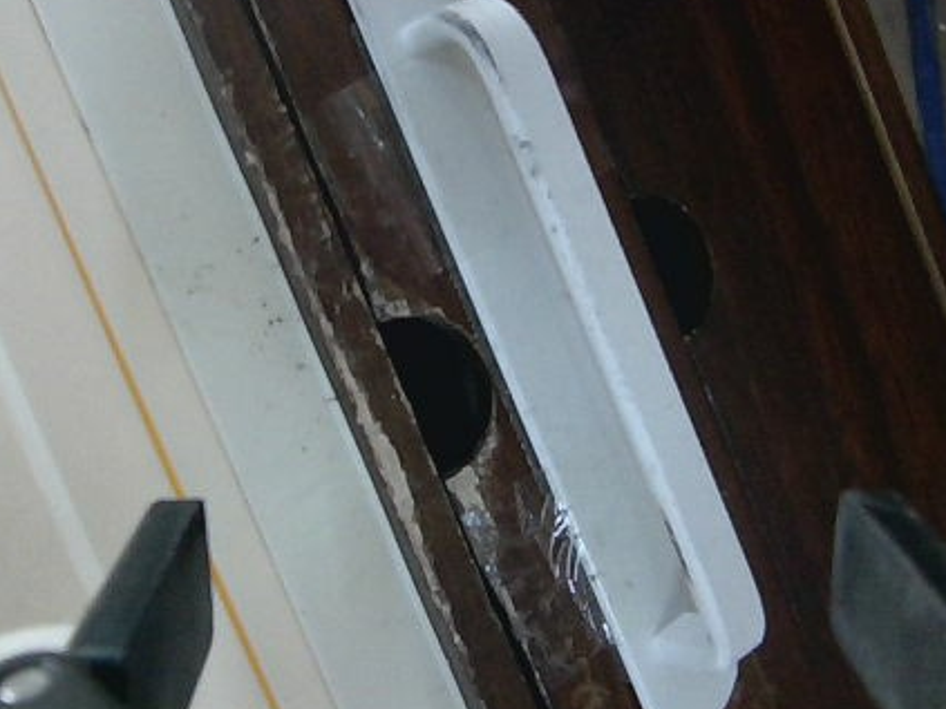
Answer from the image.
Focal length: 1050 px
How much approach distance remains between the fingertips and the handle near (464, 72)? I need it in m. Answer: 0.096 m.
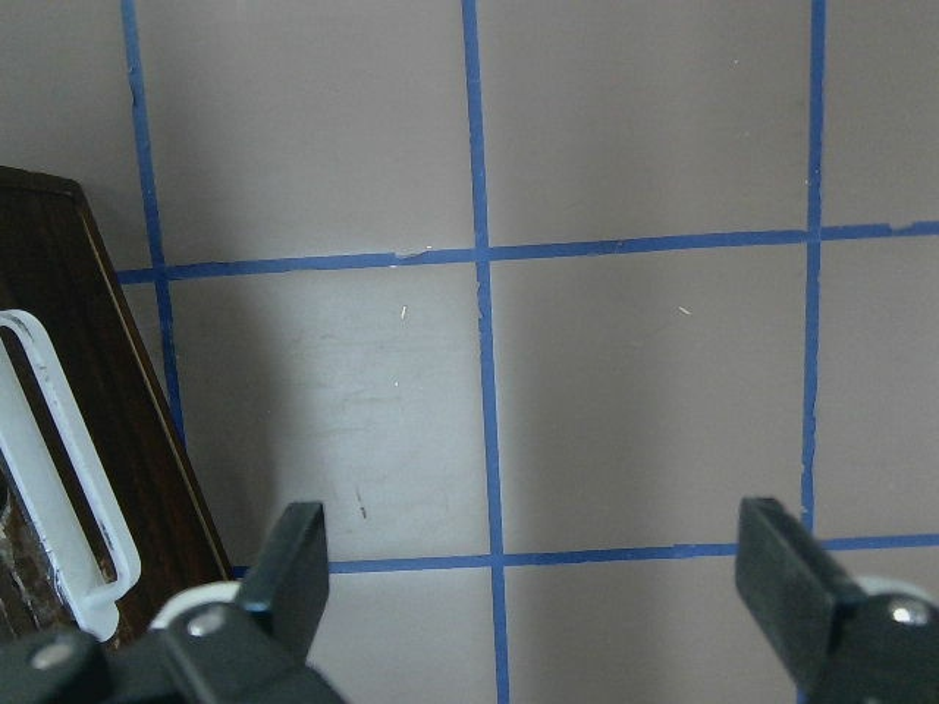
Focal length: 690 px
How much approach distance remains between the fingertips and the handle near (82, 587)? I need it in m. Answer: 0.178 m.
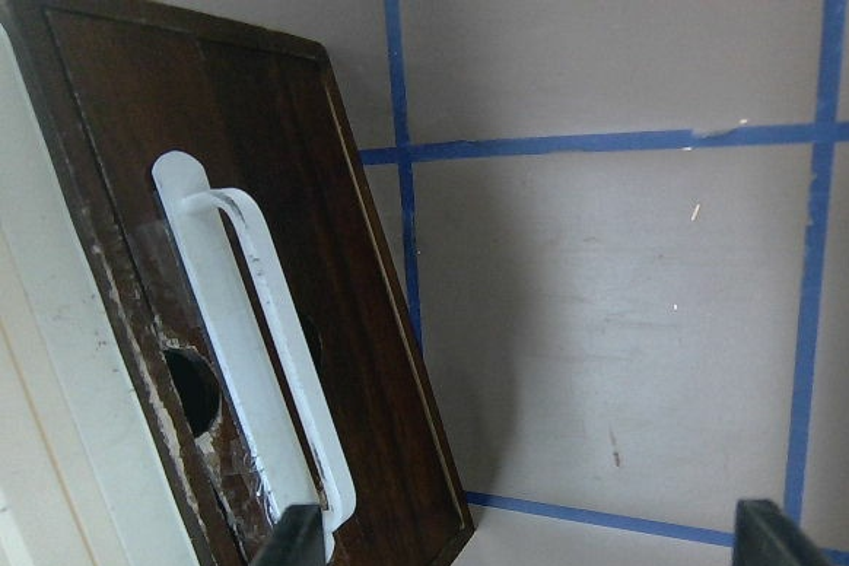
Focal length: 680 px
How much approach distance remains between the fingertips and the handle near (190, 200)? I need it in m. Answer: 0.150 m.
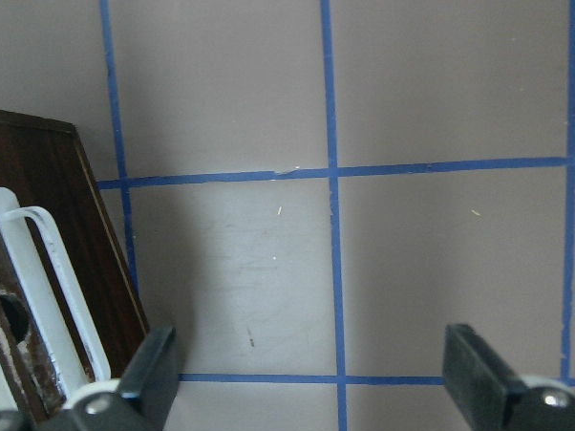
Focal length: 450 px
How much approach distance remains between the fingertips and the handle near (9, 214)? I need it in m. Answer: 0.195 m.
